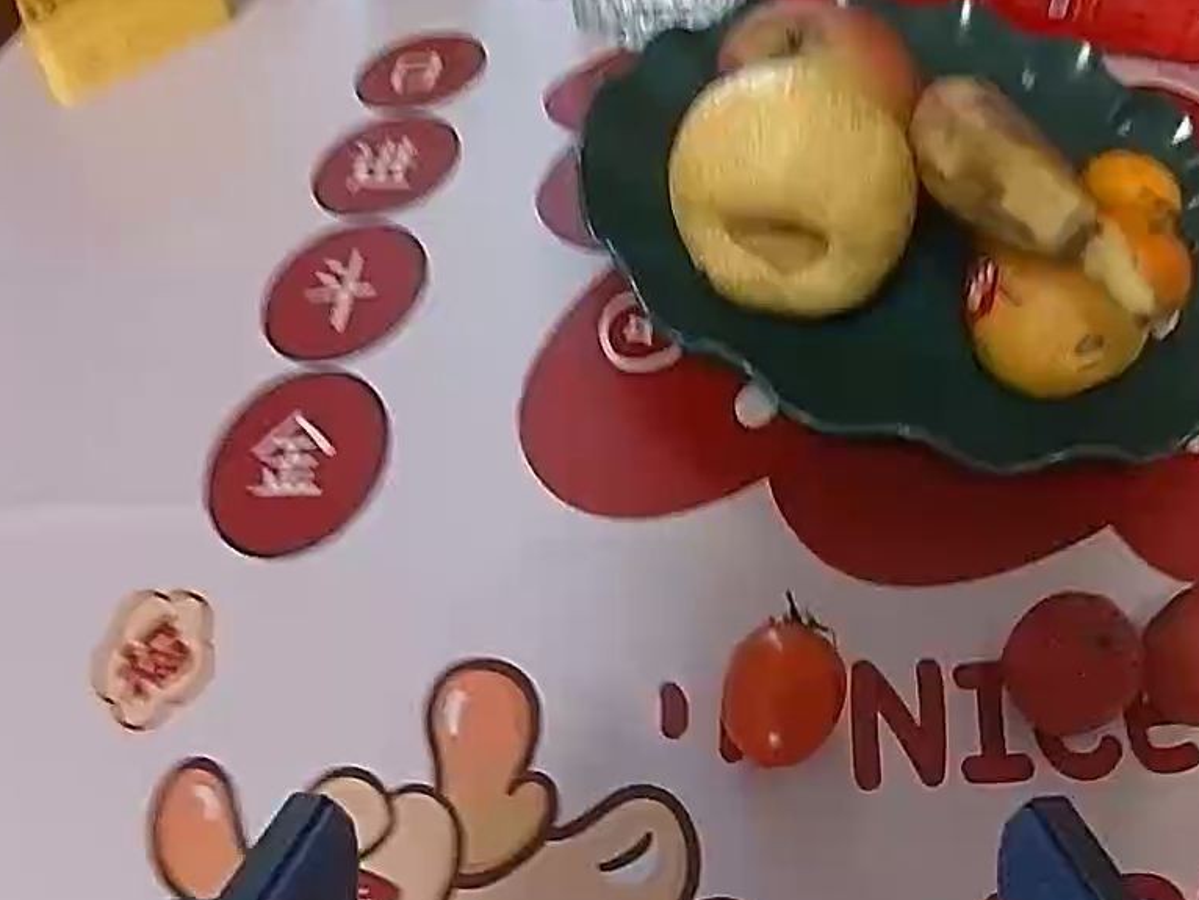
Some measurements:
### Poking the red tomato near <789, 672> so it moves toward the image's vertical centre line: left or right side?
Right.

### If a tool must reach the small orange near <1127, 185> from the side facing the red tomato near <789, 672>, is that right or left, from the camera's view?
Left.

### Would turning the camera left reduce the error in centring the small orange near <1127, 185>?
No.

### When handing tools across in bottom-to-top image order, which of the small orange near <1127, 185> or the red tomato near <789, 672> passes over last?
The small orange.

